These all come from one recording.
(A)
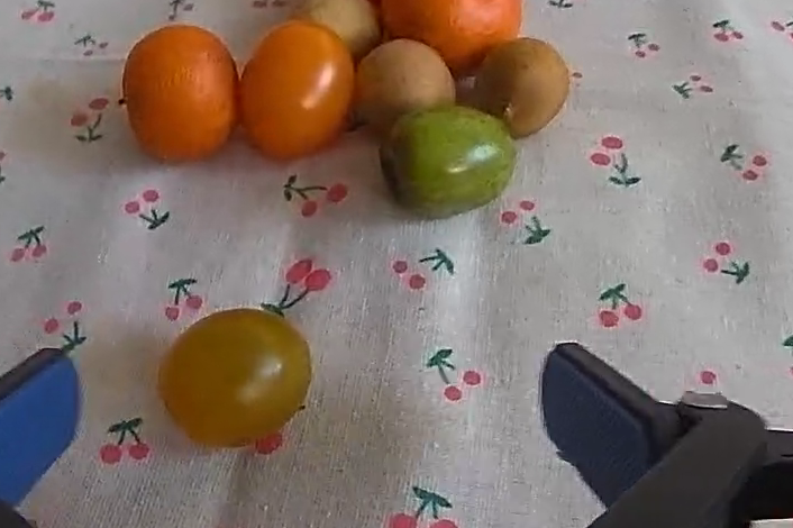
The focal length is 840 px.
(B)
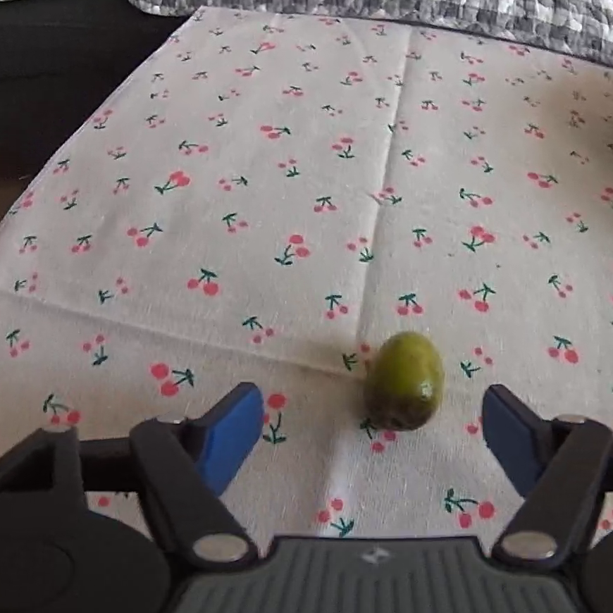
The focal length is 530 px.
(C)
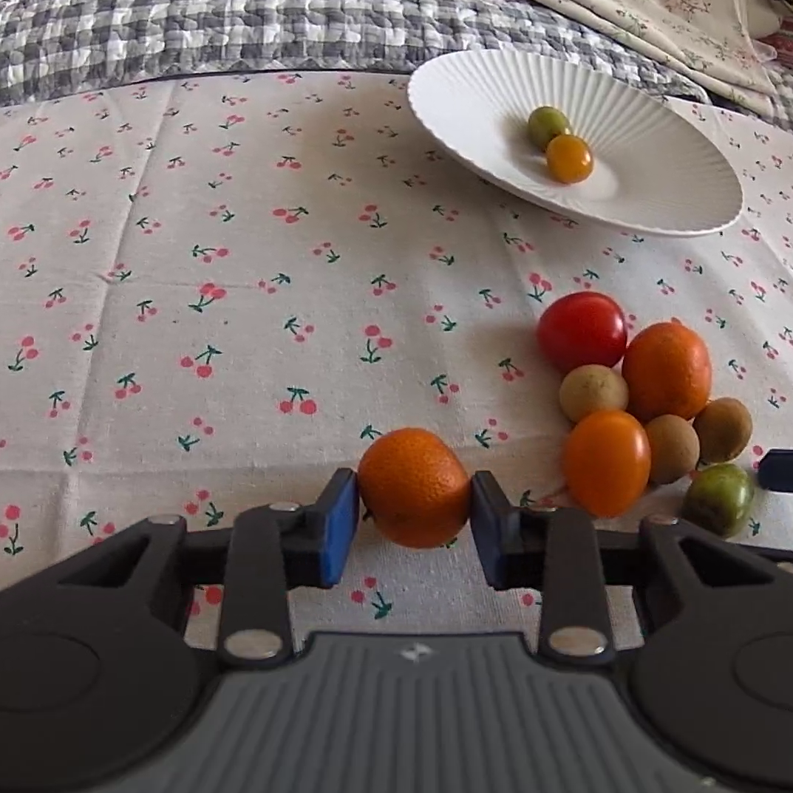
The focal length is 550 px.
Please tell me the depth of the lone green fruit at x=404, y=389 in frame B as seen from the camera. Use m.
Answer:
0.170 metres.
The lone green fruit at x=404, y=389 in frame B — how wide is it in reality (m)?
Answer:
0.027 metres.
